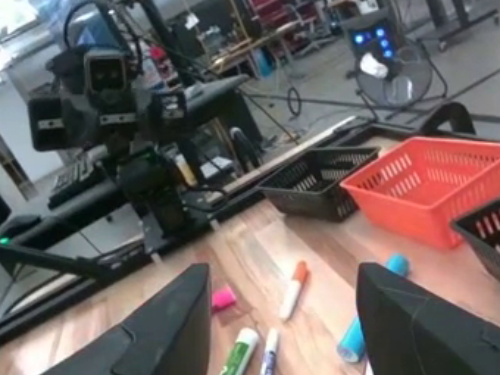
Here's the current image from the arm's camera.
Measured from the fingertips, the orange-capped white marker located at (300,275) is 16 in away.
